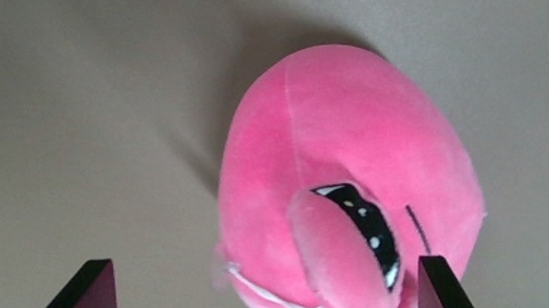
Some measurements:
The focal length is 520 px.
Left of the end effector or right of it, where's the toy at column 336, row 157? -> Right
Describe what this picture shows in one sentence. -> A pink plush toy with a black, white-speckled patch on it rests on a plain greyish surface, with the tips of a gripper visible at the bottom edge.
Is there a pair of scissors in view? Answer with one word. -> No
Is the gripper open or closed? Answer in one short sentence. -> The gripper is open.
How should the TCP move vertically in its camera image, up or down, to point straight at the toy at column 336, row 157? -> Up
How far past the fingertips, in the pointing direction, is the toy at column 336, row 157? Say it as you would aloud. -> Three inches
